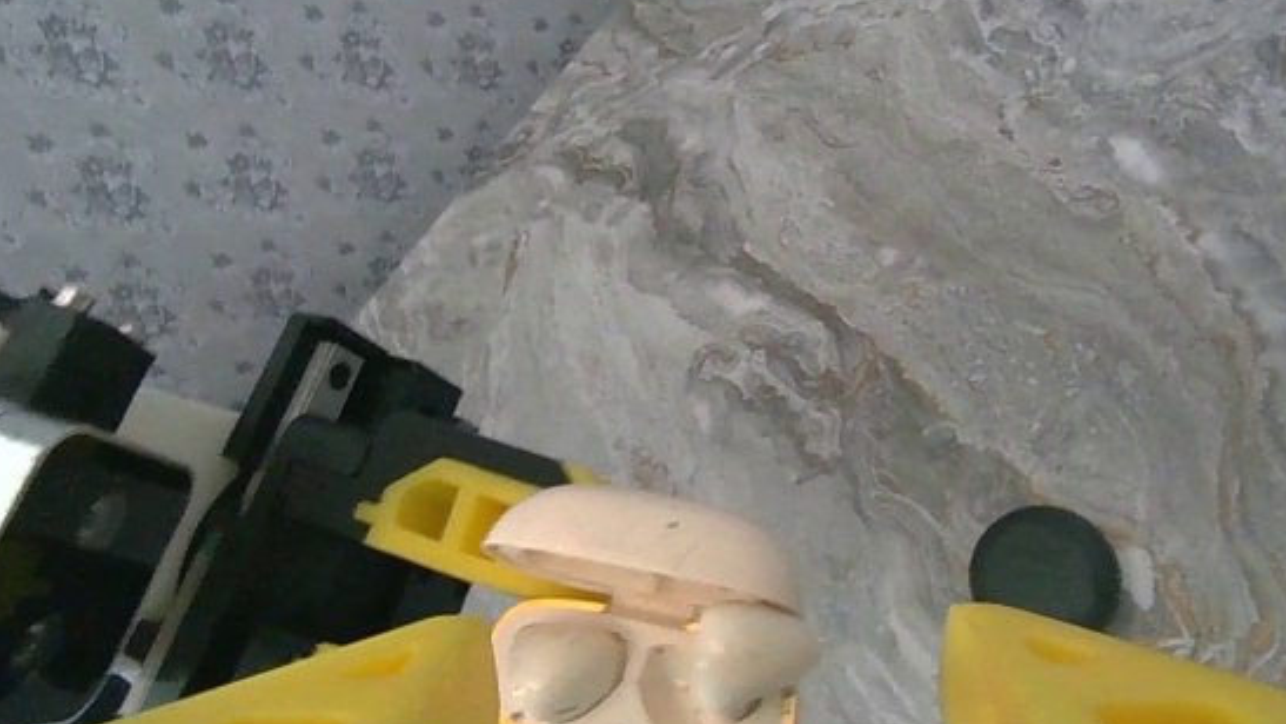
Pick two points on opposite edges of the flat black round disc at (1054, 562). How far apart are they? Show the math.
True size ≈ 4.7 cm
Edge pixels: (976, 543), (1122, 580)
Size in pixels = √((1122 − 976)² + (580 − 543)²) = 151 px
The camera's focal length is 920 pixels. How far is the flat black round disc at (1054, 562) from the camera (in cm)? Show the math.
Distance = focal length × true size ÷ size in pixels = 920 × 4.7 ÷ 151 = 28.6 cm
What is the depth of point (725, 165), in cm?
53.2
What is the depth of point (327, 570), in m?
0.179
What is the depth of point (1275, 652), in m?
0.275
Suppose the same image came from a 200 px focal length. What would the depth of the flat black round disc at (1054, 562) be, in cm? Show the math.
Distance = focal length × true size ÷ size in pixels = 200 × 4.7 ÷ 151 = 6.2 cm
